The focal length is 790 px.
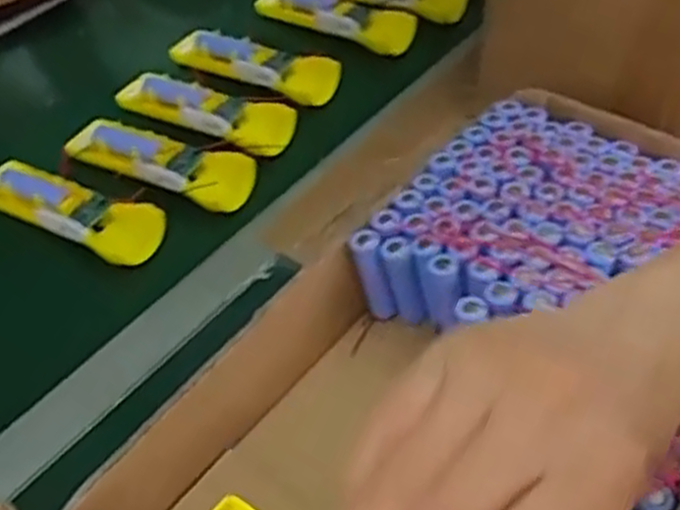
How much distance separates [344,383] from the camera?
503 millimetres

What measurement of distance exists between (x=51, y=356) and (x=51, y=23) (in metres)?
0.364

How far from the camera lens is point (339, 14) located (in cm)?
72.4

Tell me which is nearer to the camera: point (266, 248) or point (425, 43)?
point (266, 248)

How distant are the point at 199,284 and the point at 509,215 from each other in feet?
0.732

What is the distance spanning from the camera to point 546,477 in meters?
0.208

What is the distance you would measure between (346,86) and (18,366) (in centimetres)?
48.7

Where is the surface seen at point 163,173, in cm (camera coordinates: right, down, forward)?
(-13.3, -6.1, 59.0)

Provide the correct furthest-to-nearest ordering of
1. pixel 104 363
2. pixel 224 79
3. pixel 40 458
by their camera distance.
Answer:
1. pixel 224 79
2. pixel 104 363
3. pixel 40 458

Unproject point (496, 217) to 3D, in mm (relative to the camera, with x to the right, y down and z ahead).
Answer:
(95, -23, 482)

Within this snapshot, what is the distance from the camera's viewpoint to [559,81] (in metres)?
0.589

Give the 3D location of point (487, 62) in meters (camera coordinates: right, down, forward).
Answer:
(0.117, -0.152, 0.629)

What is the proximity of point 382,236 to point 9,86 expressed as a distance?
0.533 meters

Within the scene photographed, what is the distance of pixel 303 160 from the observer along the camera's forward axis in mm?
643

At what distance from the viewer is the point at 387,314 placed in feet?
1.658

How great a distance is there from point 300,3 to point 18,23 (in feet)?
0.939

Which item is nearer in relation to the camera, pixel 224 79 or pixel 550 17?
pixel 550 17

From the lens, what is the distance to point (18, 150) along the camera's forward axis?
2.796 feet

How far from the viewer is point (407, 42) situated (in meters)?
0.710

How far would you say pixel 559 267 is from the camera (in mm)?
456

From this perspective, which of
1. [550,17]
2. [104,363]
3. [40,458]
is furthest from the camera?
[550,17]

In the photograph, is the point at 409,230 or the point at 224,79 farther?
the point at 224,79

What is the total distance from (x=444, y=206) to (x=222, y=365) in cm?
17.4
